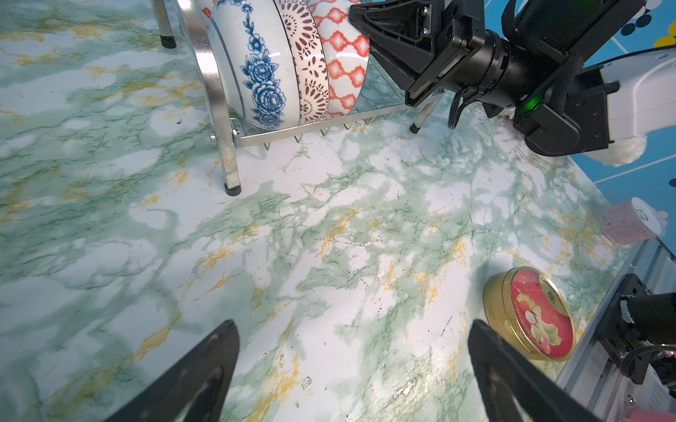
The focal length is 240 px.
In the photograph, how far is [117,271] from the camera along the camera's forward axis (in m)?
0.198

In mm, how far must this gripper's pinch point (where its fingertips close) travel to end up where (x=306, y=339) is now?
154

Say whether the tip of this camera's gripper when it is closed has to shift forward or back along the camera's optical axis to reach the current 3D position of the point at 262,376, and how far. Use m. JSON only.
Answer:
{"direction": "forward", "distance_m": 0.104}

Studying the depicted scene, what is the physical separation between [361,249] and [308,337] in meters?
0.105

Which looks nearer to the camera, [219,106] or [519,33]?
[219,106]

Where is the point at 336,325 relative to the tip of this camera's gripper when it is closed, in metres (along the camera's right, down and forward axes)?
(-0.013, 0.070, 0.142)

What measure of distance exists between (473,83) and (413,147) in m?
0.176

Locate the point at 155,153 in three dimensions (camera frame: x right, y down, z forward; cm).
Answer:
(-20.8, -4.5, 25.3)

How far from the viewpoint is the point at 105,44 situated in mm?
291

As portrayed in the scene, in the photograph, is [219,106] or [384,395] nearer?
[219,106]

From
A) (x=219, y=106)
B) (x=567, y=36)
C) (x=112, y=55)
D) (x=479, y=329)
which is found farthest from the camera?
(x=112, y=55)

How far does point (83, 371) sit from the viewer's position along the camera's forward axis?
16.8cm

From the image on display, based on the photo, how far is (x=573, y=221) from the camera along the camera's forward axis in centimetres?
47.4

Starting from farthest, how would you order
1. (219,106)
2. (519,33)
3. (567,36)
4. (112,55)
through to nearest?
(112,55) > (519,33) > (567,36) > (219,106)

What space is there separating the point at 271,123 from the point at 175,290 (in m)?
0.162

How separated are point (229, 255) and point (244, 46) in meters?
0.173

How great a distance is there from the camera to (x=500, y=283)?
0.300m

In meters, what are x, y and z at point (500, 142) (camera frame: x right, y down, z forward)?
(0.329, -0.114, 0.517)

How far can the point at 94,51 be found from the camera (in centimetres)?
28.1

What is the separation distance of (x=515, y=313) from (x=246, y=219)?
0.317m

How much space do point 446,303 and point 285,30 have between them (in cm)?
31.4

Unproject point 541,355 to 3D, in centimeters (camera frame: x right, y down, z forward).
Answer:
(21.0, 16.1, 25.9)

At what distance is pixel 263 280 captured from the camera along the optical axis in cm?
23.3

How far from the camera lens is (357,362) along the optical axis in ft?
0.751

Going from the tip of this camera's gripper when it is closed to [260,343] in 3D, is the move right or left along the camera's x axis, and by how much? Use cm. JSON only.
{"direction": "left", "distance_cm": 7.9}

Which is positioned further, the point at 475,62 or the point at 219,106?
the point at 475,62

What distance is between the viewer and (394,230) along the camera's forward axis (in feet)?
1.034
